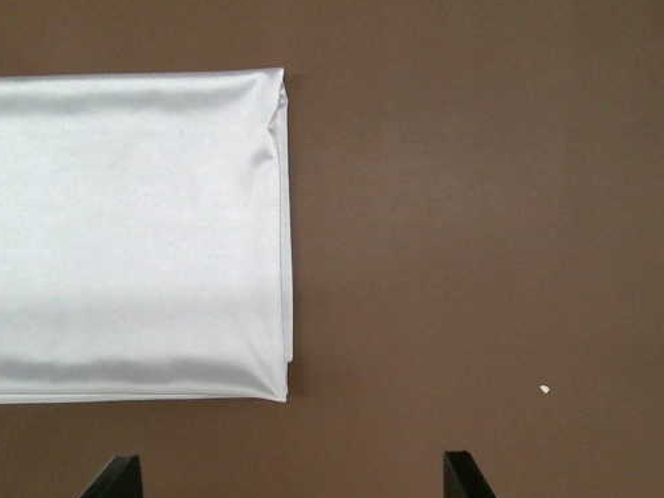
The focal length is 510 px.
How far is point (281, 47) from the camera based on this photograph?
550mm

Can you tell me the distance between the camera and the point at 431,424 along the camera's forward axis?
0.557m

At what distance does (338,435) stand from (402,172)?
29.5cm

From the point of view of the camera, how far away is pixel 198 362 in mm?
542

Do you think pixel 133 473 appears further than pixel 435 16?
No

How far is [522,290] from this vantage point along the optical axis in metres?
0.554

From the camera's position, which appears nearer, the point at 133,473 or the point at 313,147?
the point at 133,473

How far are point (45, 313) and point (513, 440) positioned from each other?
0.530 metres

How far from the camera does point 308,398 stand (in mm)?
557

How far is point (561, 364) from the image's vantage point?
0.556 meters

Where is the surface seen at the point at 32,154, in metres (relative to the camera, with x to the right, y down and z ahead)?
(-0.319, -0.101, 0.544)

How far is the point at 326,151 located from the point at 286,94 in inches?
2.88

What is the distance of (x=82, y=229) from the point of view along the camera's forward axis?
1.793 feet

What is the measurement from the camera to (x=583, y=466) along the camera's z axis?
55.8 centimetres

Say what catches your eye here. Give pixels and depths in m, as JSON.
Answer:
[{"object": "tiny white crumb", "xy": [544, 390], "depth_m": 0.556}]

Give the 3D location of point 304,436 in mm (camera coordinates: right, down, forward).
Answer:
(-31, 208, 558)

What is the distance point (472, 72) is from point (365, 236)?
207mm
